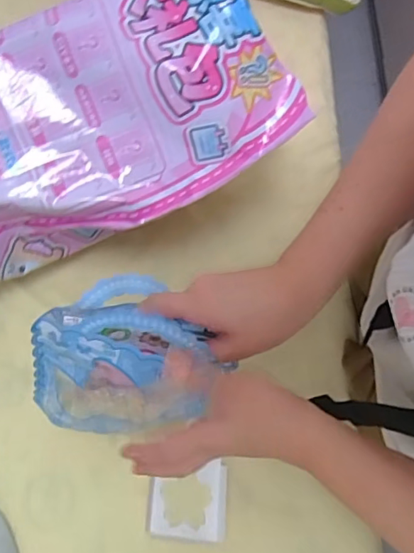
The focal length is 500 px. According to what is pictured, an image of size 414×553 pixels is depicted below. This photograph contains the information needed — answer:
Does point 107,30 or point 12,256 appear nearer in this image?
point 107,30

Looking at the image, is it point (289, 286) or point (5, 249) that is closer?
point (289, 286)

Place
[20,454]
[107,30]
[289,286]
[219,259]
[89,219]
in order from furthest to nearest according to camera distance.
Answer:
[219,259]
[20,454]
[89,219]
[107,30]
[289,286]

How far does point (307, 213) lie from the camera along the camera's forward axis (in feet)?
2.401

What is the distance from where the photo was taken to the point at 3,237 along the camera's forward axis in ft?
1.797

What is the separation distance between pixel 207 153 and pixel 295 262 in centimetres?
15.8

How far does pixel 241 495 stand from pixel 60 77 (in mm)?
500

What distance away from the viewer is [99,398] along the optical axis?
0.480 metres

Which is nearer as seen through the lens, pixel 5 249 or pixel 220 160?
pixel 220 160

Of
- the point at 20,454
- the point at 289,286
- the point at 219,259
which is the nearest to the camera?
the point at 289,286

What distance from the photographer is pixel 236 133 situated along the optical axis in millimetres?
488

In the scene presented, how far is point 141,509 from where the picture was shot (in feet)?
1.964

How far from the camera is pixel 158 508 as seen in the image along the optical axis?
0.608 m

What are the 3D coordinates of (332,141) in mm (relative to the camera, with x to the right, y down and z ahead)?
(192, -215, 784)

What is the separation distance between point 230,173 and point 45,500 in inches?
16.23

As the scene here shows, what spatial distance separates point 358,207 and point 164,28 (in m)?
0.258

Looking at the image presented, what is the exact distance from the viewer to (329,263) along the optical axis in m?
0.394

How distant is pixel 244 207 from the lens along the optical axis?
28.18 inches

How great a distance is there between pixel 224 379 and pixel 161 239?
13.27 inches

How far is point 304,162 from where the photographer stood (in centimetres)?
75.1

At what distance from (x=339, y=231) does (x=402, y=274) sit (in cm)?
9.4

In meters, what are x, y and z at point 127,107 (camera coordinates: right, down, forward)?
(-0.081, -0.172, 0.484)

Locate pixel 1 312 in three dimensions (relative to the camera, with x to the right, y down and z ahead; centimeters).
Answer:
(-26.9, 4.4, 63.9)
